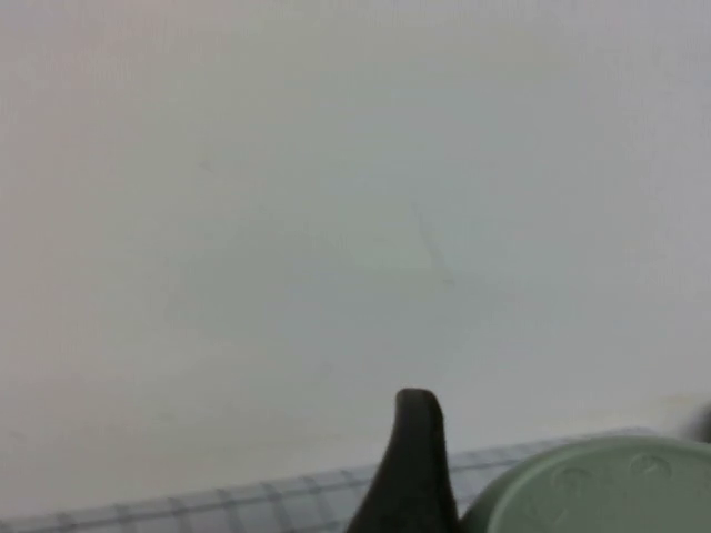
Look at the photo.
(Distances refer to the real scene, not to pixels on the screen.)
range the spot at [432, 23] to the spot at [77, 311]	338 mm
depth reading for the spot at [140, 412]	586 mm
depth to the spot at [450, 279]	666 mm
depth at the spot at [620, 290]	813 mm
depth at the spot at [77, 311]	505 mm
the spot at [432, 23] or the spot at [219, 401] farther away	the spot at [219, 401]
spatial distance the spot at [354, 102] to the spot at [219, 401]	297 mm
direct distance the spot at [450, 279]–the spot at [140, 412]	311 mm
